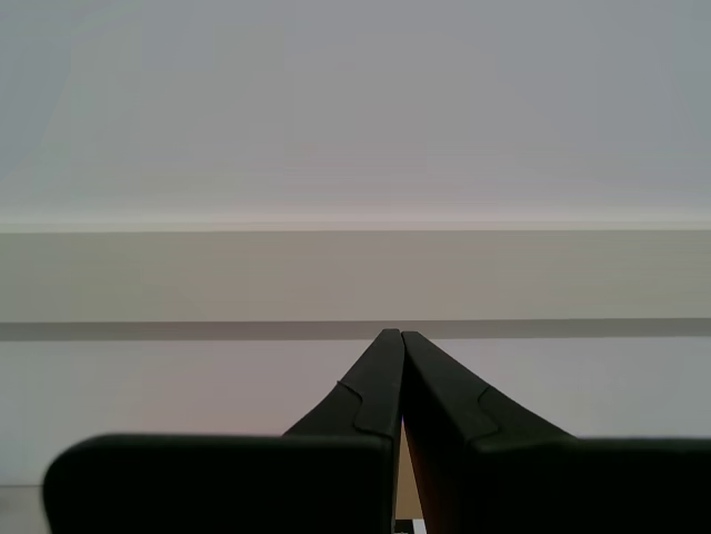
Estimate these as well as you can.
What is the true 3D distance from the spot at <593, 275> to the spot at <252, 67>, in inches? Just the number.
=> 16.2
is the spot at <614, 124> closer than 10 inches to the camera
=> nope
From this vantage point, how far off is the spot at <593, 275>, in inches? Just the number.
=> 18.3
